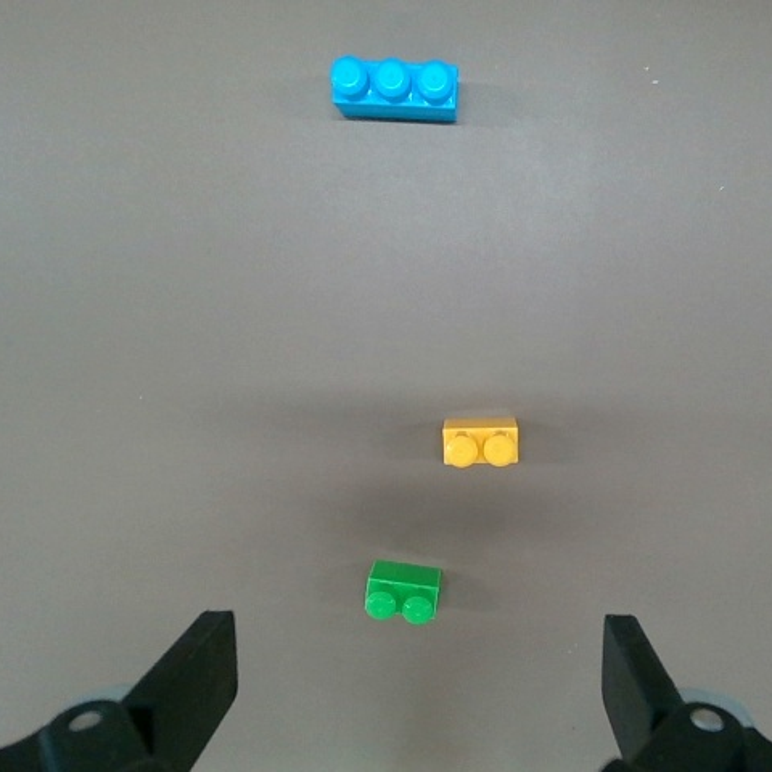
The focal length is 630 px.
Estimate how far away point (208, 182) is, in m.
0.515
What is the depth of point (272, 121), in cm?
50.6
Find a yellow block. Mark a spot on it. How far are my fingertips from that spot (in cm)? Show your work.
Where the fingertips would meet: pixel (422, 628), depth ≈ 16.4 cm
Yellow block: pixel (473, 441), depth ≈ 51.5 cm
Forward = object depth − fingertip depth = 51.5 − 16.4 = 35.1 cm
Right of the fingertips ≈ 2.0 cm
Down from the fingertips ≈ -2.2 cm
Straight-line distance = √(forward² + right² + down²) = √(35.1² + 2.0² + (-2.2)²) = 35.2 cm
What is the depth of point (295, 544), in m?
0.573
